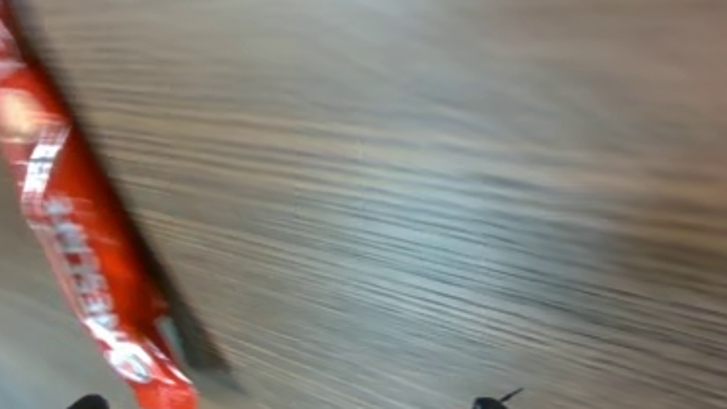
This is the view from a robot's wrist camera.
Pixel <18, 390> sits 0.352 m from the camera.
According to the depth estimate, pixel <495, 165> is 0.106 m from the camera.
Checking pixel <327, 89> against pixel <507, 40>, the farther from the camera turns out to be pixel <327, 89>.
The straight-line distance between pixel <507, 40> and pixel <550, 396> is 0.069 m.
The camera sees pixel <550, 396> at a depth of 0.125 m.
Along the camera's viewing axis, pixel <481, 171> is 0.108 m out.
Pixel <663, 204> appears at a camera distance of 0.094 m.
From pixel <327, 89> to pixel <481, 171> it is 0.032 m.
